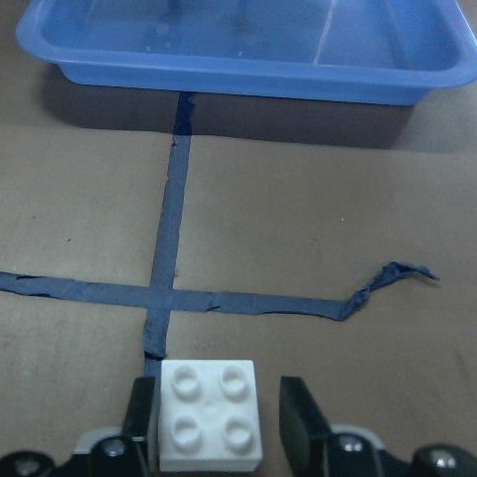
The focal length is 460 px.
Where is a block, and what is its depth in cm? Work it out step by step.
Pixel: (209, 432)
Edges: (160, 415), (257, 415)
Size in pixels = 257 - 160 = 97 px
Real size ≈ 3.1 cm
Depth = focal length · real size / size in pixels = 460 · 3.1 / 97 = 14.7 cm
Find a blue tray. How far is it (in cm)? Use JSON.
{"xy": [384, 52], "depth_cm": 31.0}
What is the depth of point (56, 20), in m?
0.289
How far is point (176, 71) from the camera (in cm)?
24.3
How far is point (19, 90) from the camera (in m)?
0.283
